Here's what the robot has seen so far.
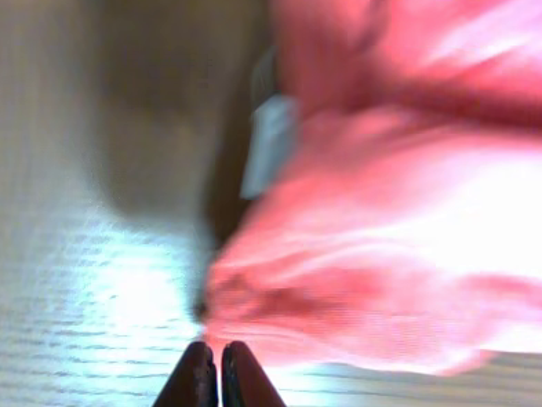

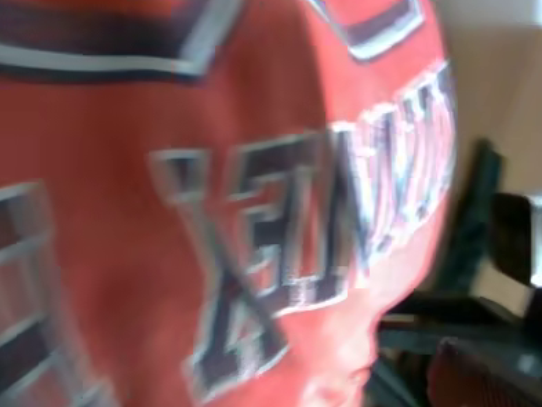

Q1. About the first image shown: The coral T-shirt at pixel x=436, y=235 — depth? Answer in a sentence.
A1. Measured from the camera, the coral T-shirt at pixel x=436, y=235 is 0.151 m away.

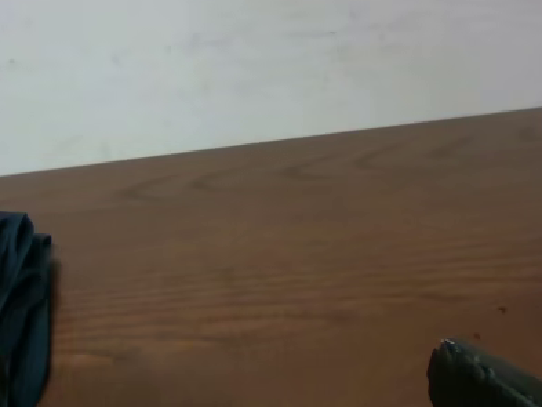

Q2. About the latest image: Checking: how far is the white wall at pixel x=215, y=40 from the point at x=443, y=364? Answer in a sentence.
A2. A string stretched from the white wall at pixel x=215, y=40 to the point at x=443, y=364 would measure 0.526 m.

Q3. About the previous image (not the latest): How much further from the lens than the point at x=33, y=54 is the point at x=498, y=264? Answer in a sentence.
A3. Subtracting the depth of the point at x=33, y=54 from that of the point at x=498, y=264 gives 0.165 m.

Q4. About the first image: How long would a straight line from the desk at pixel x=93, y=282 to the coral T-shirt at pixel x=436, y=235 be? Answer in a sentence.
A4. Taking depth into account, the desk at pixel x=93, y=282 and the coral T-shirt at pixel x=436, y=235 are 0.118 m apart.

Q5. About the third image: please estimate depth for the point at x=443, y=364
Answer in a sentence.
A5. The point at x=443, y=364 has a depth from the camera of 0.096 m.

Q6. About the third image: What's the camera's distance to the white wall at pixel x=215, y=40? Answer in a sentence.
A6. Seen from the camera, the white wall at pixel x=215, y=40 lies at a depth of 0.554 m.

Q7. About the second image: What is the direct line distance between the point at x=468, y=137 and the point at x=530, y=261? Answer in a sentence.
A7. From the point at x=468, y=137 to the point at x=530, y=261 it is 0.282 m.

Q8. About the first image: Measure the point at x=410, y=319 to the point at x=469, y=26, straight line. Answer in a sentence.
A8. The segment joining the point at x=410, y=319 and the point at x=469, y=26 has a length of 0.097 m.

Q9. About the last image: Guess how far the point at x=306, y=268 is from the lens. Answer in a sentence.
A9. In camera coordinates, the point at x=306, y=268 has a depth of 0.394 m.

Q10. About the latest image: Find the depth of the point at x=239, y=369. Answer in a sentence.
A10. The distance between the lens and the point at x=239, y=369 is 0.300 m.

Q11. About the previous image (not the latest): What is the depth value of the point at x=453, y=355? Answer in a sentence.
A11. As far as I can tell, the point at x=453, y=355 is 0.092 m from the camera.

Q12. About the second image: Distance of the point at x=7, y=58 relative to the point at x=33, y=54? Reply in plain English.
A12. Straight-line distance, the point at x=33, y=54 to the point at x=7, y=58: 0.005 m.

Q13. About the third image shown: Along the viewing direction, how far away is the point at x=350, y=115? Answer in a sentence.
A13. The point at x=350, y=115 lies at roughly 0.650 m from the camera.

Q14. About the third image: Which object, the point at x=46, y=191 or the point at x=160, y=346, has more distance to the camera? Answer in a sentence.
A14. Comparing the point at x=46, y=191 with the point at x=160, y=346, the object at greater depth is the point at x=46, y=191.

